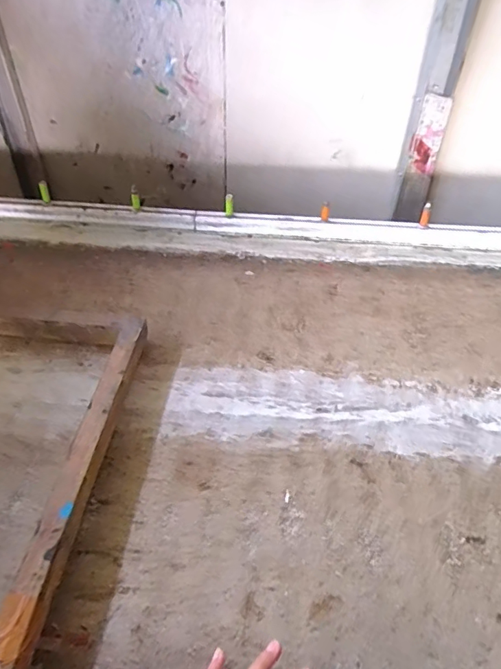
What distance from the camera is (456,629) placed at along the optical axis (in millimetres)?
475

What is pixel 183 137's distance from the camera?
122.3cm

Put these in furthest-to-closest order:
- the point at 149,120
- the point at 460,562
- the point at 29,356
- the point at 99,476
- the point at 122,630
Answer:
the point at 149,120 → the point at 29,356 → the point at 99,476 → the point at 460,562 → the point at 122,630

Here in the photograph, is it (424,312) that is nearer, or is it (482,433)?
(482,433)

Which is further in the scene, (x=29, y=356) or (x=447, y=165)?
(x=447, y=165)

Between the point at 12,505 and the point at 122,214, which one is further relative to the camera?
the point at 122,214

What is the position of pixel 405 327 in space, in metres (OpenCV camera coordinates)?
(0.243, -0.012, 0.765)

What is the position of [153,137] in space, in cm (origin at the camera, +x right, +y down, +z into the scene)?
(-26.1, -53.0, 123.2)

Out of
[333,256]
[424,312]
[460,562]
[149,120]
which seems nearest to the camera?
[460,562]

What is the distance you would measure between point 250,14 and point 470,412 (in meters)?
0.951

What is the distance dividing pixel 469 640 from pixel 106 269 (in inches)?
28.28

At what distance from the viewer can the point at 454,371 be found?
0.698 m

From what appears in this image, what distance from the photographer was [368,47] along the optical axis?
106.4 cm

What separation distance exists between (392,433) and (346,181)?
0.843 metres

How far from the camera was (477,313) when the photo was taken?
0.788 m

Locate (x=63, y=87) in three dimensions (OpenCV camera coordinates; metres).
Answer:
(-0.484, -0.639, 1.167)

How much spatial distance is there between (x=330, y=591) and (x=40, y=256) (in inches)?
28.81

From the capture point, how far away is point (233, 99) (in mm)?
1159

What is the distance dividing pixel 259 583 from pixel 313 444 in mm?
175

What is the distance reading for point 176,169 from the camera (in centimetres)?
127.6

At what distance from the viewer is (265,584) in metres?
0.497

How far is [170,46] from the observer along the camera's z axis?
1.083 metres

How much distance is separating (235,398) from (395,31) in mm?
917
